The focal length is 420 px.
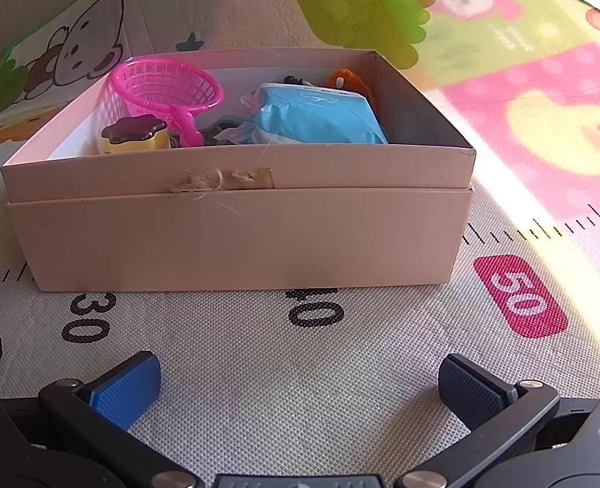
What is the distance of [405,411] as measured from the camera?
0.138 metres

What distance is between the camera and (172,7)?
0.505 m

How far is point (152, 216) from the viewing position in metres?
0.159

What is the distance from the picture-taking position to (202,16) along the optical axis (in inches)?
19.05

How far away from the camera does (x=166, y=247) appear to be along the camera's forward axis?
16.8cm

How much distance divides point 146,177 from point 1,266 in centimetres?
12.5

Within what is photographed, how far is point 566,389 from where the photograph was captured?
0.140m

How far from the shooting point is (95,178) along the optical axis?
14.8 centimetres

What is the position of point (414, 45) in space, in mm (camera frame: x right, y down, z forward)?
(120, -208, 399)

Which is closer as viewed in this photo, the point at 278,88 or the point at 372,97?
the point at 278,88

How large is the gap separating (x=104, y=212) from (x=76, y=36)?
2.128 feet

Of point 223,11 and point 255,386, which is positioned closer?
point 255,386

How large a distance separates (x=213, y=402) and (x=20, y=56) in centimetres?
84.5

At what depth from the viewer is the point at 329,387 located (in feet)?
0.483

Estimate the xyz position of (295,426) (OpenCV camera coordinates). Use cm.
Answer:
(-0.1, 6.2, 13.4)

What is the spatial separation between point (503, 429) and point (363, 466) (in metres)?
0.070

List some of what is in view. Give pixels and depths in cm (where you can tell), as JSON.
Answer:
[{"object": "pudding toy", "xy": [134, 136], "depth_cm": 22.5}, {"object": "pink box", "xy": [236, 230], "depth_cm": 16.5}, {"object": "pink net basket", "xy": [165, 85]}, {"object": "cartoon play mat", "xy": [550, 111], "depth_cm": 31.7}, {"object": "blue packet", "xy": [316, 119], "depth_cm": 18.4}]

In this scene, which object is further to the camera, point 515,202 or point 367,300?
point 515,202
